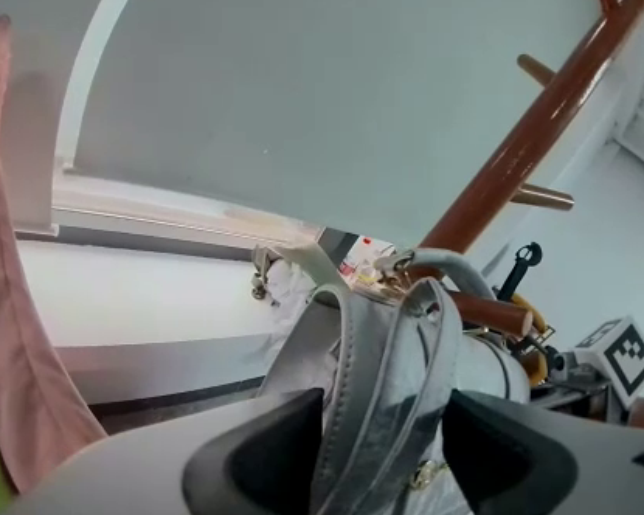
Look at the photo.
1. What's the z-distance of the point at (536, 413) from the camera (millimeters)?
52
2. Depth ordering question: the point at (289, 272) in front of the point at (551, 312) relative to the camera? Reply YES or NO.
YES.
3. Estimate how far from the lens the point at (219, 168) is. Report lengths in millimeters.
499
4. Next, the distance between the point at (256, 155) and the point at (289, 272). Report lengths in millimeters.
306
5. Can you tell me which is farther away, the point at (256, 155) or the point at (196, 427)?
point at (256, 155)
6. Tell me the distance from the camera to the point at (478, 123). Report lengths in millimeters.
695
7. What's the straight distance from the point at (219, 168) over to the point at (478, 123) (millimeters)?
873
